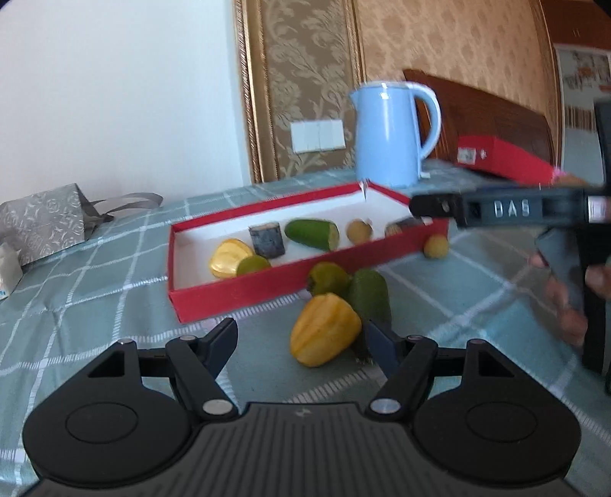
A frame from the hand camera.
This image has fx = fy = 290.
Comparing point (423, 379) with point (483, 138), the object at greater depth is point (483, 138).
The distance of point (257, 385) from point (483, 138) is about 32 inches.
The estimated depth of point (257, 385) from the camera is 7 inches.
